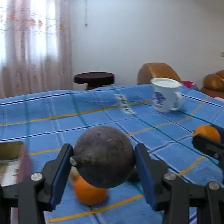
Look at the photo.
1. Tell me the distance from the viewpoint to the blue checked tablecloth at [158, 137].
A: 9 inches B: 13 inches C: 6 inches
B
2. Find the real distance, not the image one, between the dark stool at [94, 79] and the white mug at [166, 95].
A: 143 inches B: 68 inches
B
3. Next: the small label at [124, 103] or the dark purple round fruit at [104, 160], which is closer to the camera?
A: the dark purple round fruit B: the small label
A
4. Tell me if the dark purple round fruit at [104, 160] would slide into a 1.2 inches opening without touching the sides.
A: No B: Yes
A
